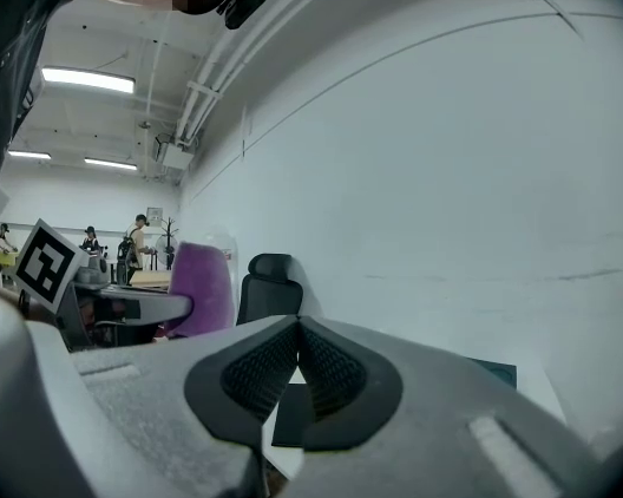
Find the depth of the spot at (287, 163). That's 45.1 inches.
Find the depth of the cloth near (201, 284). That's 7.4 inches.
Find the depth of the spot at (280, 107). That's 46.8 inches.
